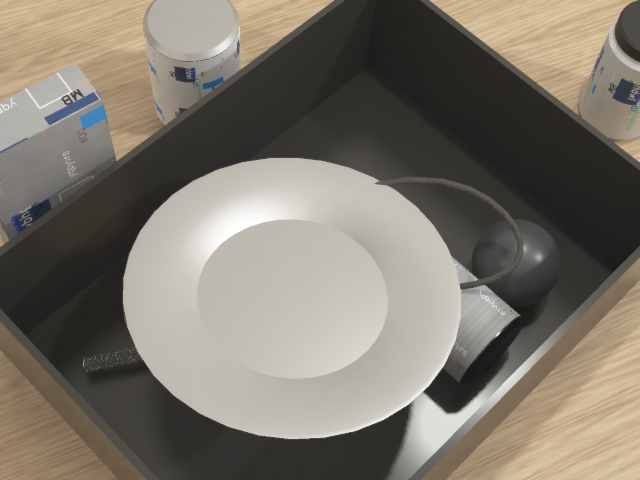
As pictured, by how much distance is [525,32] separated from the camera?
967 mm

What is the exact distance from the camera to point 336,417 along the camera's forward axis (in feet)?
2.176

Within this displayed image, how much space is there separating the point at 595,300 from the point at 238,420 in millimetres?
248

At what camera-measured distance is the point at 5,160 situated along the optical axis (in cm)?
67.9

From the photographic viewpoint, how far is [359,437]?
77.4 cm

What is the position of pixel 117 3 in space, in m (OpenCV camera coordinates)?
(-0.183, -0.213, 0.962)

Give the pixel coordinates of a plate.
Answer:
[292, 298]

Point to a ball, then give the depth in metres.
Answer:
(530, 267), 0.778 metres

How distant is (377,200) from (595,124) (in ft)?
0.798

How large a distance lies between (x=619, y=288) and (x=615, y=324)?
0.239 ft

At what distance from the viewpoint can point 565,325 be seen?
69.5cm

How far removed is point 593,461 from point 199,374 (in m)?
0.303

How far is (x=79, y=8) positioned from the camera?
95.7 cm

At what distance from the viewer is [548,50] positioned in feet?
3.143

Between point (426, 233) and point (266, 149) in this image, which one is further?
point (266, 149)

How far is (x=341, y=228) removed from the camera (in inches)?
30.09

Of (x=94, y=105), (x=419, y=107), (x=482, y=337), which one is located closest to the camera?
(x=94, y=105)

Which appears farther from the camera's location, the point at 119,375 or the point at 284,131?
the point at 284,131

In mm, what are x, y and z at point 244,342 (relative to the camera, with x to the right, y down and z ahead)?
(-50, 68, 702)
